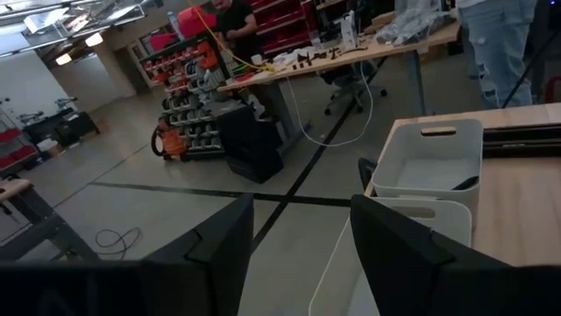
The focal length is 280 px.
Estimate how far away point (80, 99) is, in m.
5.207
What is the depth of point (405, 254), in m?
0.069
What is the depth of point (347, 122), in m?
2.723
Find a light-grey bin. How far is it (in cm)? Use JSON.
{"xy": [431, 159], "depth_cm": 54.2}
